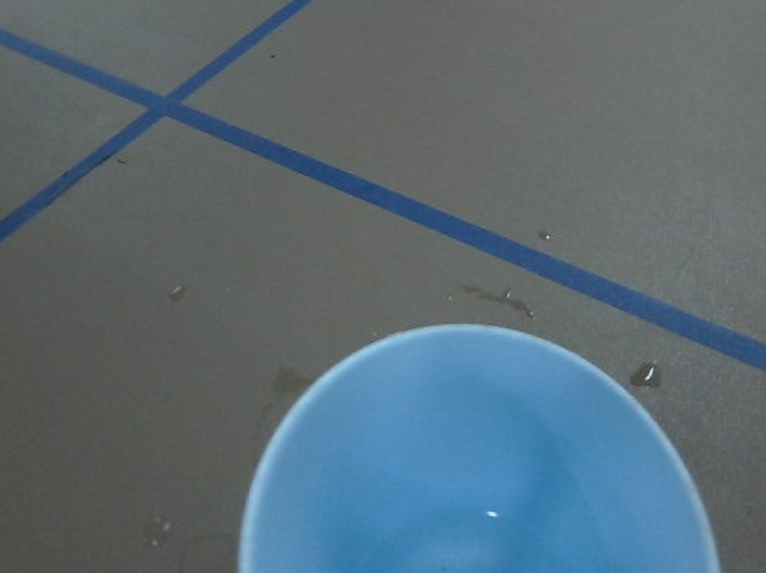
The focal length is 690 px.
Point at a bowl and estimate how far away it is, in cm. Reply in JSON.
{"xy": [457, 446], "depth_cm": 17.3}
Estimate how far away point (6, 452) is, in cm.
21.7
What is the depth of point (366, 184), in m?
0.289
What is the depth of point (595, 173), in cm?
28.7
